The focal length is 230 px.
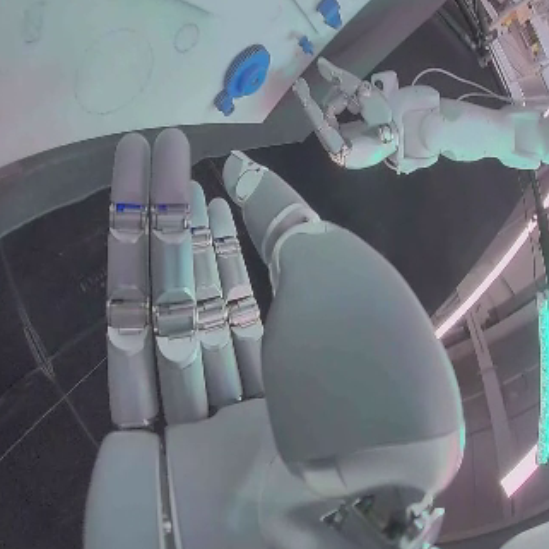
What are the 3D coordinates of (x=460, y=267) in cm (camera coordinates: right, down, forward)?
(86.2, -1.5, 86.0)

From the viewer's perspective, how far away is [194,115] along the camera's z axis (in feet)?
0.808

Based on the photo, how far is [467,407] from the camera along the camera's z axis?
5.891ft

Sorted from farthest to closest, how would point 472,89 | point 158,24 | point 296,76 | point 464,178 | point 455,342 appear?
1. point 455,342
2. point 464,178
3. point 472,89
4. point 296,76
5. point 158,24

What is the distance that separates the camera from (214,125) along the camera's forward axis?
301 mm

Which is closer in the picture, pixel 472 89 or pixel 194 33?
pixel 194 33

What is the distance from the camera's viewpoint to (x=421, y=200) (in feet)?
2.619

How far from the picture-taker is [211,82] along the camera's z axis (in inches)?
8.60

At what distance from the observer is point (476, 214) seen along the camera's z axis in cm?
74.0

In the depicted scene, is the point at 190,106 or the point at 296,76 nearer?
the point at 190,106

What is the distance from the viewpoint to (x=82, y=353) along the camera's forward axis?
1.693 feet

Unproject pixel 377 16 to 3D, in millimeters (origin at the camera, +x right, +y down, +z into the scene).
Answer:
(189, -385, 296)

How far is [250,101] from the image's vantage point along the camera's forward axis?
1.027 feet

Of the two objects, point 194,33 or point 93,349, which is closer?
point 194,33

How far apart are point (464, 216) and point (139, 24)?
1.113 metres

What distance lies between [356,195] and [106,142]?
0.862 metres

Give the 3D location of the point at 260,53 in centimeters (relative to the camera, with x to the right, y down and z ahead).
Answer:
(-1.7, -19.8, 21.3)

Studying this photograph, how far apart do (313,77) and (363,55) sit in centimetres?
18.6

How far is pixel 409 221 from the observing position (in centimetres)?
84.5

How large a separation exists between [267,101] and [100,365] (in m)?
0.705

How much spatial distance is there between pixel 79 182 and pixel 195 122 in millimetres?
151

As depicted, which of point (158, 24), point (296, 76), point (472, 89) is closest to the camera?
point (158, 24)

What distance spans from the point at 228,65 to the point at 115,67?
131mm
